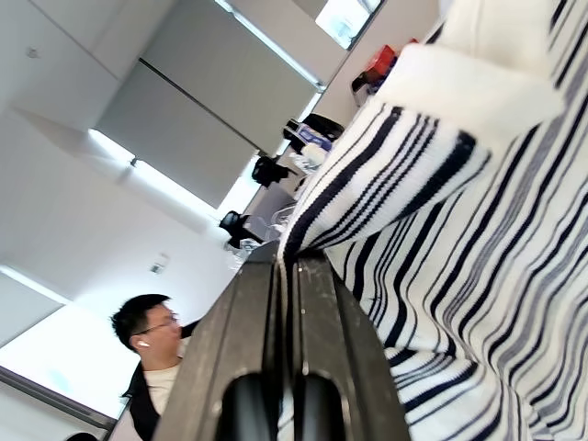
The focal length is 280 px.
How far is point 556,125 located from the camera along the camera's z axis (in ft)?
0.342

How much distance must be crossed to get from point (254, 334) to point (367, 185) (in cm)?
4.8

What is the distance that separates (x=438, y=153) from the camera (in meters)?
0.071

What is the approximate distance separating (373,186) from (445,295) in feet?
0.236

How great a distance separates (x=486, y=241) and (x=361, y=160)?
0.075 metres

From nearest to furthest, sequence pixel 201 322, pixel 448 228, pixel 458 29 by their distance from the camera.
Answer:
pixel 201 322 < pixel 458 29 < pixel 448 228

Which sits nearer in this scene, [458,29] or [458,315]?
[458,29]

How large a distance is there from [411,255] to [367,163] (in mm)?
55

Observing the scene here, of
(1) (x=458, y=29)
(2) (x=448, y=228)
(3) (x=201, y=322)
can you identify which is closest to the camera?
(3) (x=201, y=322)

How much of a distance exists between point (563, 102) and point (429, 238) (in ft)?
0.243

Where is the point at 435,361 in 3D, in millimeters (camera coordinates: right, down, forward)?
(58, 53, 116)

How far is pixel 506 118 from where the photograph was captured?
0.082 metres

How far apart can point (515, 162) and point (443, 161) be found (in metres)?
0.058

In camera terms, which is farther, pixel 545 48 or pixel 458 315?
pixel 458 315

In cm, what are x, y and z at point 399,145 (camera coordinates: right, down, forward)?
(2.7, -2.4, 7.3)

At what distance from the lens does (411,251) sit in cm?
11.4

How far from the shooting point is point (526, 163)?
0.346ft

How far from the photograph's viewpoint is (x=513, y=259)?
0.398 feet

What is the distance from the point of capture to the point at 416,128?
71 mm

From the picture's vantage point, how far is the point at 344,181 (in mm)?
77

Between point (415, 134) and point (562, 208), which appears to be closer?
point (415, 134)

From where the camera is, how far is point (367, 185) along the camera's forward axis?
0.076 m

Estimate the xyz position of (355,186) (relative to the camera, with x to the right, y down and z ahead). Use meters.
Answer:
(0.016, -0.014, 0.077)
